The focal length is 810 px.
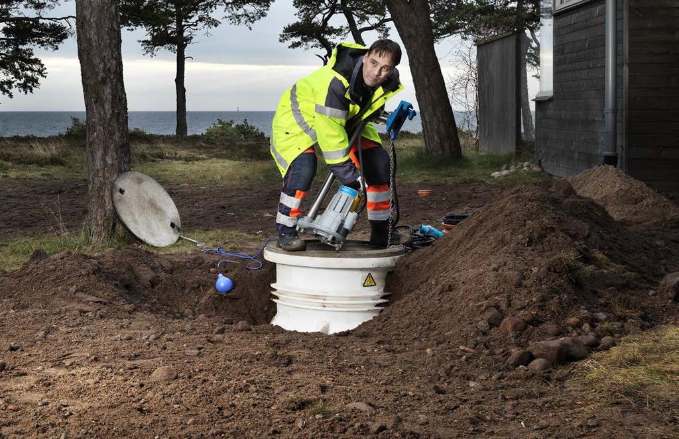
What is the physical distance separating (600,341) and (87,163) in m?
5.88

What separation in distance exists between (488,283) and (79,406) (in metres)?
2.51

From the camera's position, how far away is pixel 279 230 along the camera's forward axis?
19.6 ft

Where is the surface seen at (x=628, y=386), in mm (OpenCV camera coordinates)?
(1295, 748, 3607)

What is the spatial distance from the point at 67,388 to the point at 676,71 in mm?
8989

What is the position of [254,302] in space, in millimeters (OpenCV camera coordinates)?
(-685, 666, 6477)

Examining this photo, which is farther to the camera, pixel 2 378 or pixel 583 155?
pixel 583 155

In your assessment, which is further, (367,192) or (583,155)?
(583,155)

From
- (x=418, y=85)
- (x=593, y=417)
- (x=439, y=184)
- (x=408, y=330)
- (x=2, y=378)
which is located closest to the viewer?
(x=593, y=417)

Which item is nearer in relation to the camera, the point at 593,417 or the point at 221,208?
the point at 593,417

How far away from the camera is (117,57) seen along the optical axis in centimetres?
837

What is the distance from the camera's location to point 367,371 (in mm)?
4027

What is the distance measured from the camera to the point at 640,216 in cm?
834

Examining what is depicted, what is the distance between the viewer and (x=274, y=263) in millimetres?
6660

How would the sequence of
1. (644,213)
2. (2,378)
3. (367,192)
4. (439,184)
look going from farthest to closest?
(439,184), (644,213), (367,192), (2,378)

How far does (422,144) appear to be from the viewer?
22391 millimetres

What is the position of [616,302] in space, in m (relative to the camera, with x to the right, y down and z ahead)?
(1.69, 0.51, 4.93)

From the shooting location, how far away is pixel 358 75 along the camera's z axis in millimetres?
5387

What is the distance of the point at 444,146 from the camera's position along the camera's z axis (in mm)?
15812

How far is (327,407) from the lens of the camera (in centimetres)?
348

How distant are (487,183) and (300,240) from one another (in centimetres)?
757

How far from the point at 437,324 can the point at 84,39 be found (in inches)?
209

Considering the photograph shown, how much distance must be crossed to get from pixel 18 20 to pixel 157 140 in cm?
663
